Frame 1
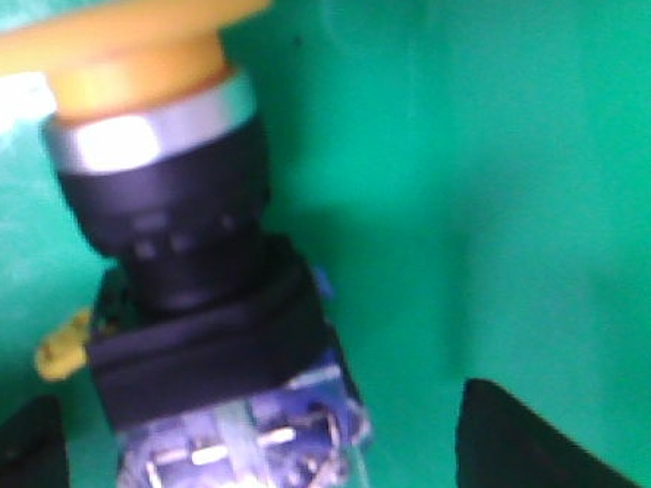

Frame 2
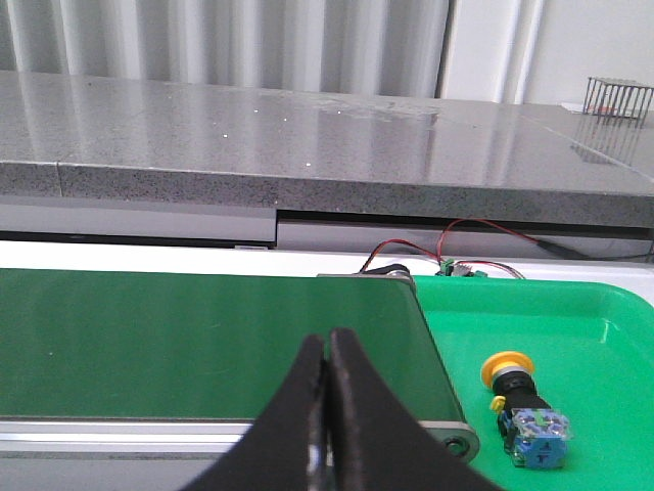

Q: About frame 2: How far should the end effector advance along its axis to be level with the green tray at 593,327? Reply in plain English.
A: About 279 mm, forward only.
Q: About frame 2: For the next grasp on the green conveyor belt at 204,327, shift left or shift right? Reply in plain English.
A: My answer: left.
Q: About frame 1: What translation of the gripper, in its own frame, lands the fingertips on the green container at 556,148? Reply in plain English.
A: 51 mm to the right, 43 mm up and 27 mm forward, relative to the hand.
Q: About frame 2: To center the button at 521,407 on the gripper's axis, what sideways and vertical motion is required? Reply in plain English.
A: 121 mm to the right and 141 mm down, roughly.
